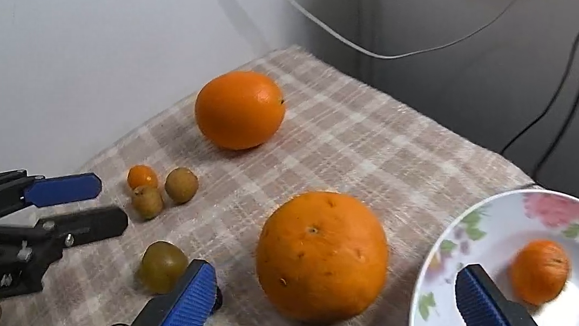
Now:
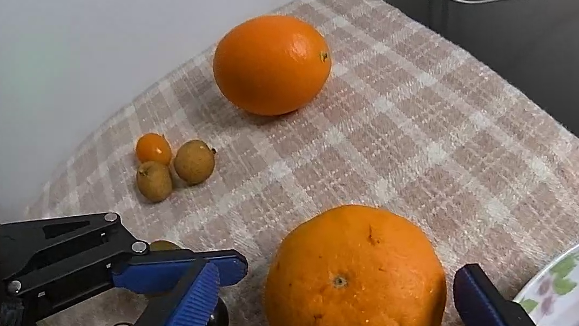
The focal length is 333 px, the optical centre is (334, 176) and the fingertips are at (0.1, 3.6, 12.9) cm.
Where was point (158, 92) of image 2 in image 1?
[138, 136]
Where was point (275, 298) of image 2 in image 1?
[267, 257]
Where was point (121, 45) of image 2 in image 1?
[108, 92]
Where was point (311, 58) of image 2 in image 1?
[272, 102]
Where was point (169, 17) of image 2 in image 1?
[149, 71]
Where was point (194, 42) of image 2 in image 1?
[167, 94]
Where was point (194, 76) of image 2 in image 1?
[169, 123]
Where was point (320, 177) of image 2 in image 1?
[283, 190]
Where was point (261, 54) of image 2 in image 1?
[236, 98]
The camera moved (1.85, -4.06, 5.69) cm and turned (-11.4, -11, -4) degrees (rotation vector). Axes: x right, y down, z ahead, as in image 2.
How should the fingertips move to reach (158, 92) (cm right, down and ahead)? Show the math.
Match in image 1: (138, 136)
Lens distortion: too large to triangulate
Estimated depth ≈ 25.8 cm
Right of the camera ≈ -15.6 cm
Down from the camera ≈ -7.4 cm
From the fingertips = (right, down, depth) - fingertips = (-15.6, -7.4, 25.8) - (0.1, 3.6, 12.9) = (-15.7, -11.0, 12.9) cm
Between the fingers? no
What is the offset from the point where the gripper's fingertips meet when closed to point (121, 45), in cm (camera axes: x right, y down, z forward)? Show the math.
Match in image 1: (108, 92)
Lens distortion: large, but it has little effect on this depth
With the camera's turn undone = (108, 92) rotated by (11.4, 11, 4) degrees = (187, 16)
Disparity in x = 187 - 121 = 66 px
Pixels from centre = 187 - 334 = -147 px
Depth = (focal length * move right - pixels from centre * move ahead) / disparity = (333 * 1.85 - (-147) * 5.69) / 66 = (616.05 - (-836.43)) / 66 = 1452.48 / 66 = 22.0 cm
Right of the camera ≈ -17.8 cm
Down from the camera ≈ -11.0 cm
From the fingertips = (right, down, depth) - fingertips = (-17.8, -11.0, 22.0) - (0.1, 3.6, 12.9) = (-17.9, -14.6, 9.1) cm
Between the fingers? no
